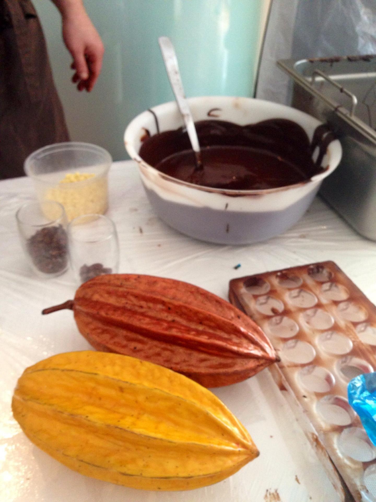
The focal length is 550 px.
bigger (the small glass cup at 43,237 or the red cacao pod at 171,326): the red cacao pod
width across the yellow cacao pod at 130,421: 9.0 cm
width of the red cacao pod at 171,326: 7.1 cm
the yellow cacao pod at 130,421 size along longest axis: 18.2 cm
